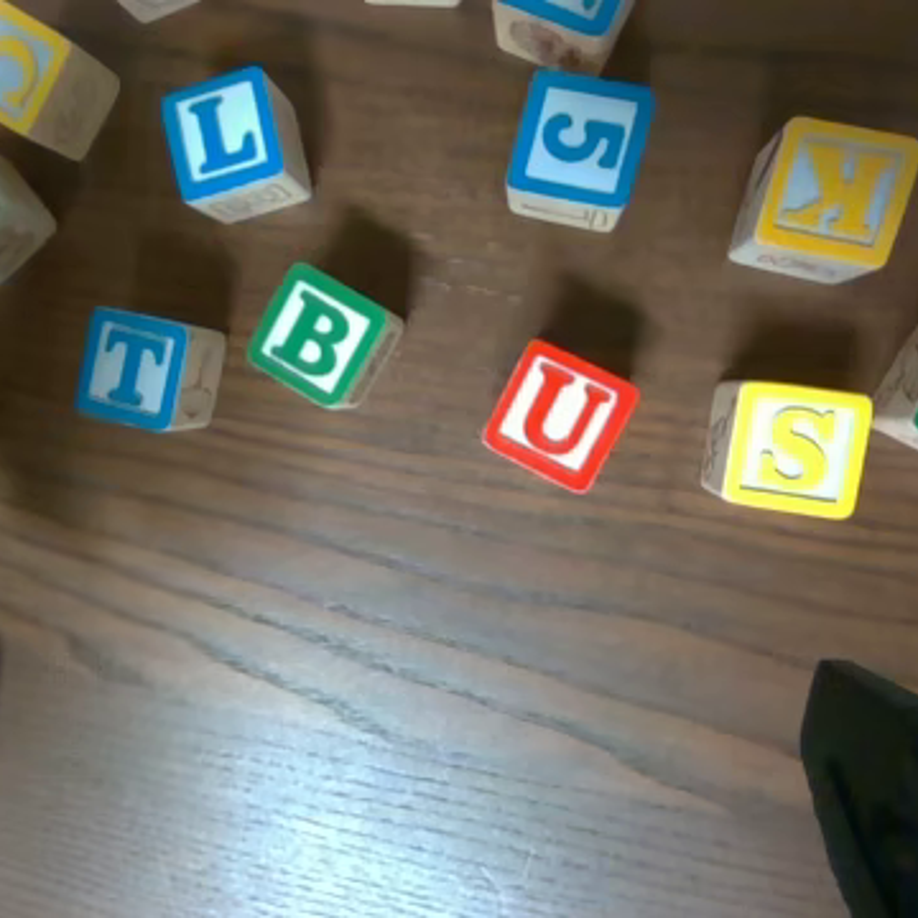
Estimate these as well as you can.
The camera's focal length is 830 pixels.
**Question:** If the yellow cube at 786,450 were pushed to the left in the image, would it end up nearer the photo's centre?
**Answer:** Yes.

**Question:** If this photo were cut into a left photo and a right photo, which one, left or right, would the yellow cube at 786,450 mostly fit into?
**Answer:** Right.

